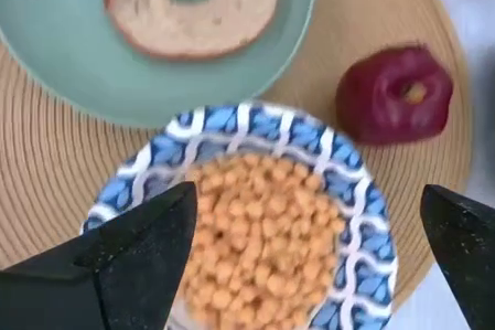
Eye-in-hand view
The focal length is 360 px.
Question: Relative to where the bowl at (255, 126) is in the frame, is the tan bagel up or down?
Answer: up

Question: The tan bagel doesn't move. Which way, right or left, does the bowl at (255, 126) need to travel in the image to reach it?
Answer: left

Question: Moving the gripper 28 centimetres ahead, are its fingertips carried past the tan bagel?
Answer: yep

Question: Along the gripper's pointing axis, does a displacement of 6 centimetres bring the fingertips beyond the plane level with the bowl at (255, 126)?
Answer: nope

